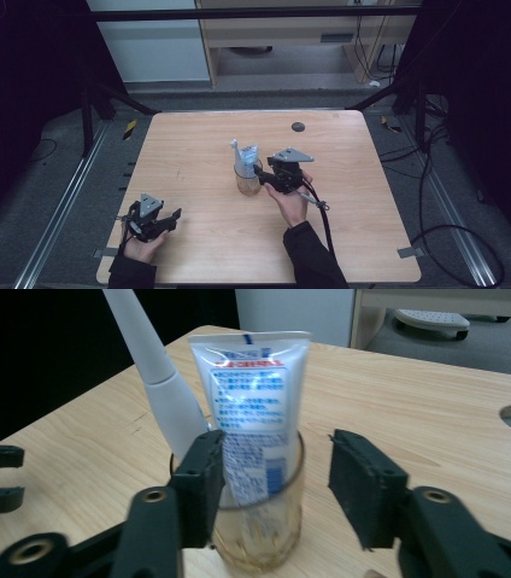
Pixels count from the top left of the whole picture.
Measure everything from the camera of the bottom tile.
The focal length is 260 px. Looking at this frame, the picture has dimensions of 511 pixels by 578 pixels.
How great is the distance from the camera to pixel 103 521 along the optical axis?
24.5 cm

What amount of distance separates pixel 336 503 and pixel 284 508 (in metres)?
0.094

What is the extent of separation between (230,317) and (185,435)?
4.861 feet

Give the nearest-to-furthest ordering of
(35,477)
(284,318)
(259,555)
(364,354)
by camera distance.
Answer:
(259,555) < (35,477) < (364,354) < (284,318)

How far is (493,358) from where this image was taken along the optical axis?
125.3cm

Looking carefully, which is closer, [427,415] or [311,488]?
[311,488]

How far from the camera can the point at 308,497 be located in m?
0.232

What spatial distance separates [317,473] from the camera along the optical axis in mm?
249

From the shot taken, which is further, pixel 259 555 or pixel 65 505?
pixel 65 505

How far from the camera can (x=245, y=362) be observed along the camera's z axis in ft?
0.436

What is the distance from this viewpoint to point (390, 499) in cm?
7.0

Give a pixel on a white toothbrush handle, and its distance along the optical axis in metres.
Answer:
(156, 384), 0.122 metres

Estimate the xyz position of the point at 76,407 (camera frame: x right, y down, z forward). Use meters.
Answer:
(-0.273, -0.041, 0.398)

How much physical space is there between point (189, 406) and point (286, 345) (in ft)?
0.192

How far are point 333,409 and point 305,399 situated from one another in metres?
0.039

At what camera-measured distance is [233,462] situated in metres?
0.139

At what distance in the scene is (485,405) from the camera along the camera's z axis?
0.929 feet

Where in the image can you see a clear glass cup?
(259, 529)

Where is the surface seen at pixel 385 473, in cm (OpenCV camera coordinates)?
(3.5, 1.1, 7.0)
